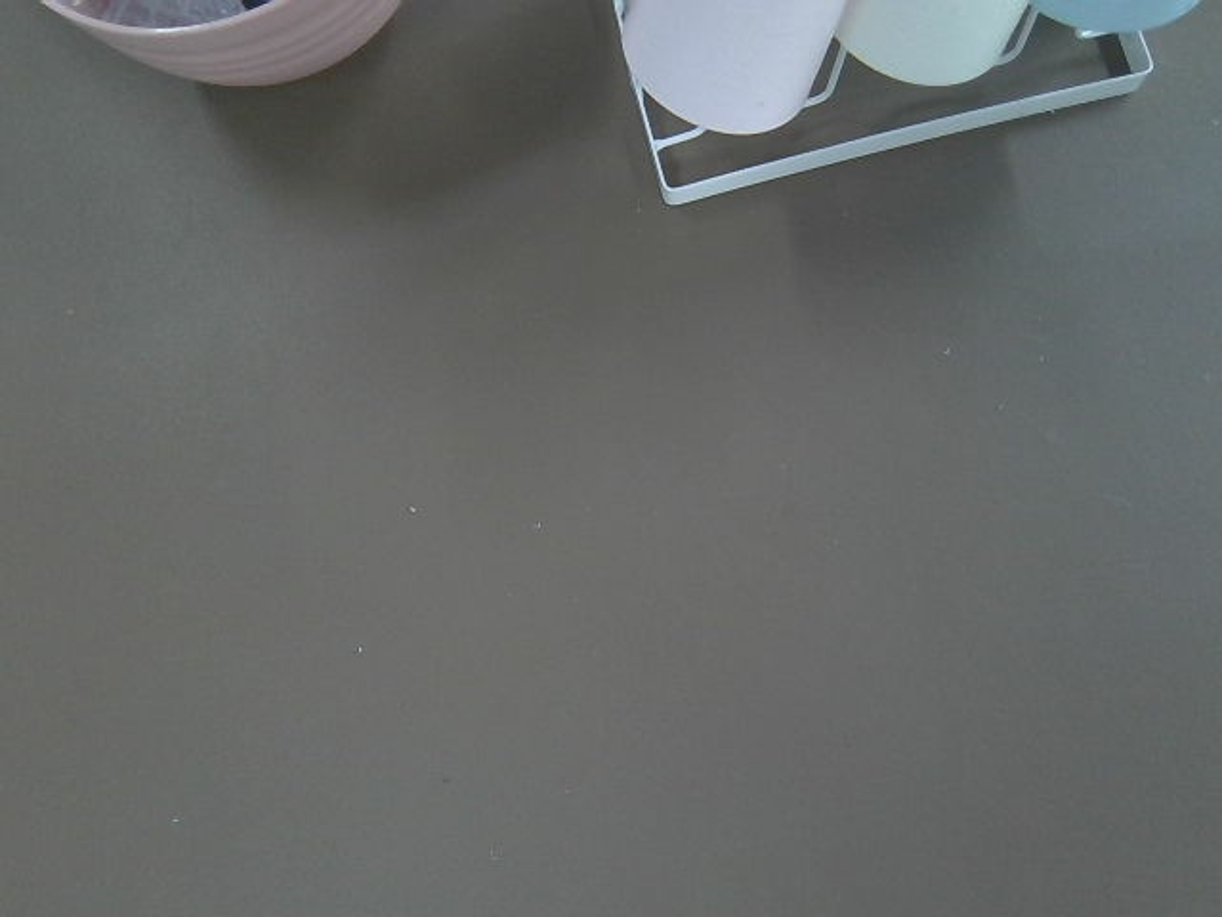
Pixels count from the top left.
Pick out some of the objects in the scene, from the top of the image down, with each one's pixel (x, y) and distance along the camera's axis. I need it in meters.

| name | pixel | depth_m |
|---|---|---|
| white cup | [279, 41] | 0.379 |
| white metal cup rack | [1047, 65] | 0.414 |
| white cup | [720, 65] | 0.305 |

